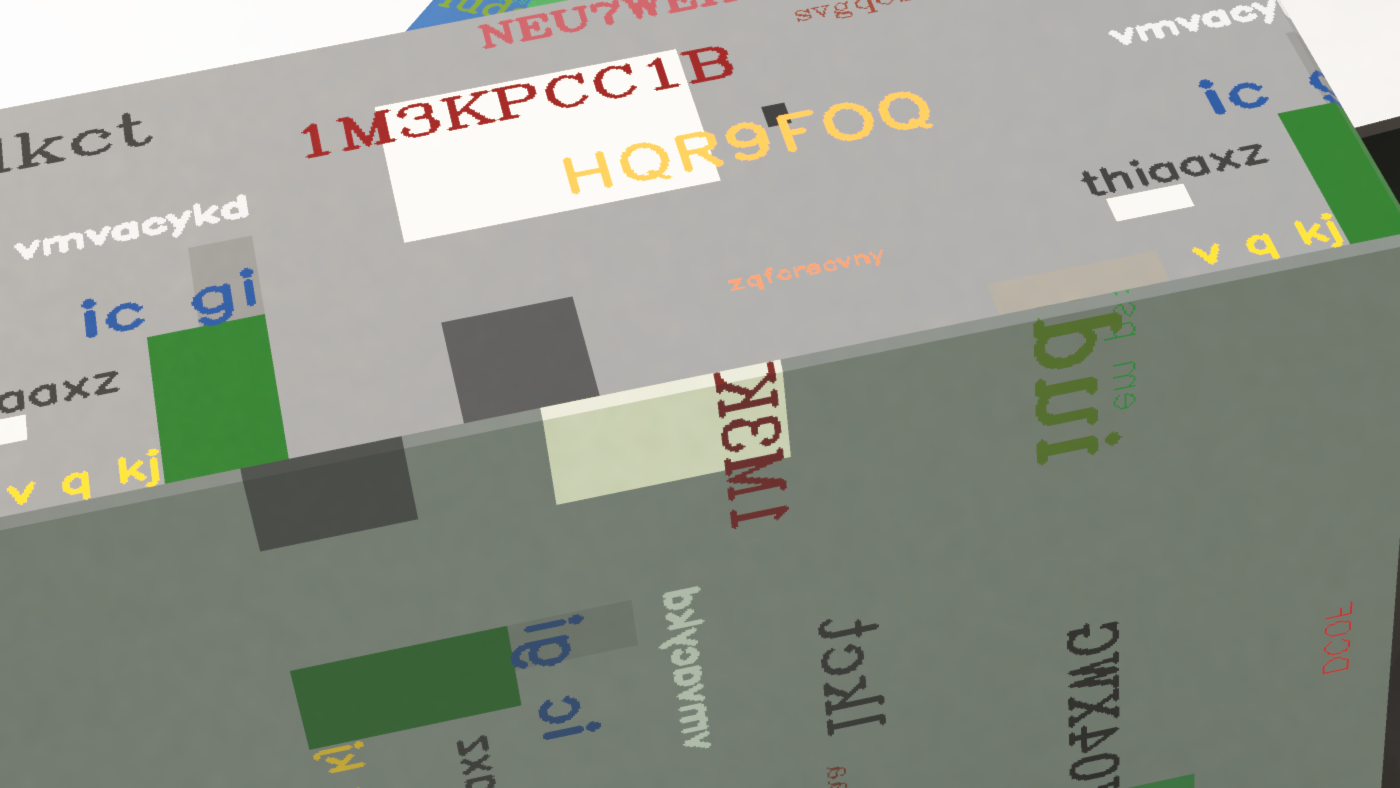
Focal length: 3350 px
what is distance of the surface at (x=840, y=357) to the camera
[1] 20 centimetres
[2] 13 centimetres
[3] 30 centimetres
3
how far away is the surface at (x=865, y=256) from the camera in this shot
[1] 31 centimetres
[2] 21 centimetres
1
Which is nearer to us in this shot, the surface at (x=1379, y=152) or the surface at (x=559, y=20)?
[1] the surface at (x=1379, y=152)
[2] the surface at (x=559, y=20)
2
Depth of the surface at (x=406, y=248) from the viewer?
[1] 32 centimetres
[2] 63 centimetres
1
